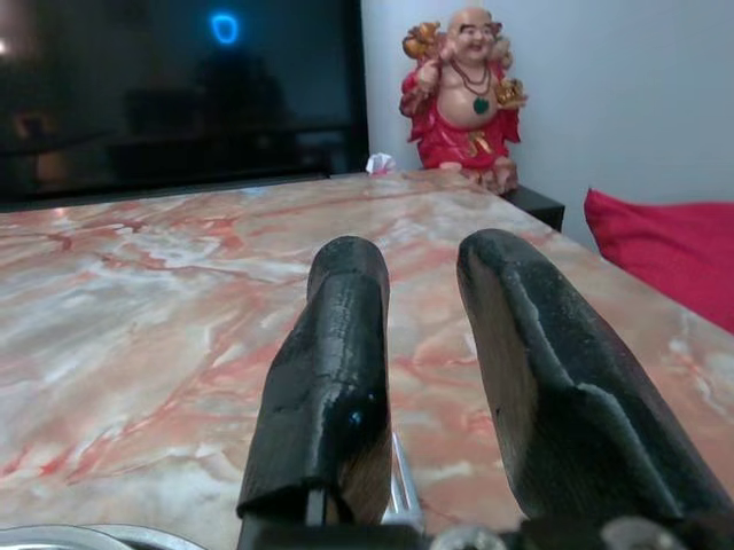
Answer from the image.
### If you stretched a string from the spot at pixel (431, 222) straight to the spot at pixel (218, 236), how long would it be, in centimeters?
27.0

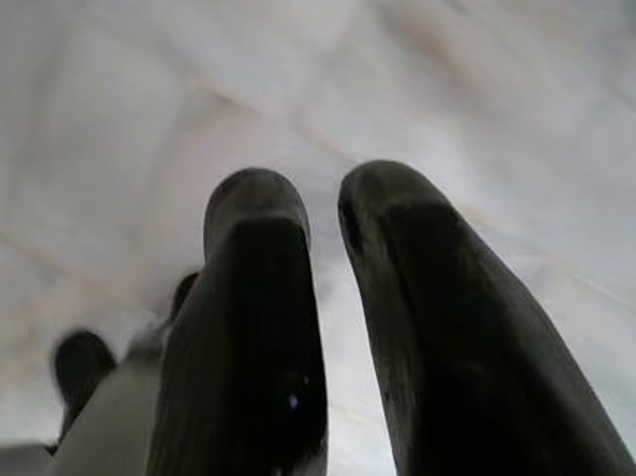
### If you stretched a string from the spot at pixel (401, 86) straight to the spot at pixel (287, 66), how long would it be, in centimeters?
12.9

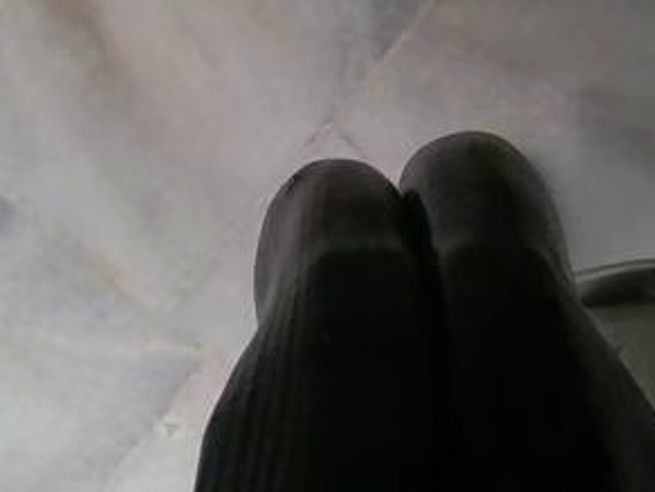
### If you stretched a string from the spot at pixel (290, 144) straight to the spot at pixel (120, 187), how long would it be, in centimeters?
13.0

